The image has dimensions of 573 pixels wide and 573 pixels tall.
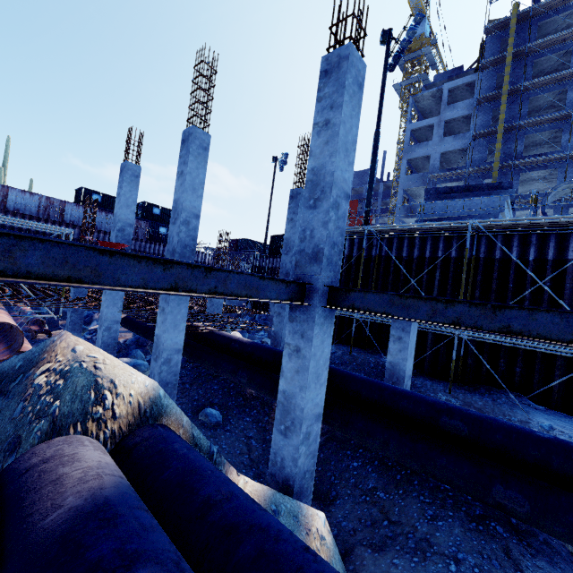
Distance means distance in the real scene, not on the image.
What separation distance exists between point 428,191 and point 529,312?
50.9 feet

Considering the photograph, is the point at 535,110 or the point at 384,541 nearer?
the point at 384,541

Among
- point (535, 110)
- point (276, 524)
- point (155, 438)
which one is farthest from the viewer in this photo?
point (535, 110)

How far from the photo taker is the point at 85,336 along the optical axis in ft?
54.9

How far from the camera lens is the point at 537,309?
3.19m

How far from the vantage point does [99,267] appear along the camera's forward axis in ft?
8.61

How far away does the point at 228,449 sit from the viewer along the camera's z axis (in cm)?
806

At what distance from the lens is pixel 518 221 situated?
935 cm

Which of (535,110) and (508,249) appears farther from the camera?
(535,110)

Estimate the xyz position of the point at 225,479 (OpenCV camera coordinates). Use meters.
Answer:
(-0.64, 2.02, 3.00)

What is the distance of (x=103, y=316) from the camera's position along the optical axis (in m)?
11.4

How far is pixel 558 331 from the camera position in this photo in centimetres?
307

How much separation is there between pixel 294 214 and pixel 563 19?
39865 mm

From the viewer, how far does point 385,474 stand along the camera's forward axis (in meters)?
6.38

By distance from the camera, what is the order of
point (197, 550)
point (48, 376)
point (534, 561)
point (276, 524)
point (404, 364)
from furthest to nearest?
point (404, 364) > point (534, 561) > point (48, 376) > point (276, 524) > point (197, 550)

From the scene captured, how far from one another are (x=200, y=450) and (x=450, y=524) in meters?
4.43

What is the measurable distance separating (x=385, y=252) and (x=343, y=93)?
9967 mm

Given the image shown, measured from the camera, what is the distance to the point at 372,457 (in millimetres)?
6898

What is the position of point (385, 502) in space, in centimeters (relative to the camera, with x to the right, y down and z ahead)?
(199, 435, 576)

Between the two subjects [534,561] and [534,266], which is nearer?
[534,561]

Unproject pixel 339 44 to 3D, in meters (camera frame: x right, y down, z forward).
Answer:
(1.02, -4.63, 5.47)

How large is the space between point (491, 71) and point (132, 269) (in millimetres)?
45572

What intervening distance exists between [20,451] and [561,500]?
729cm
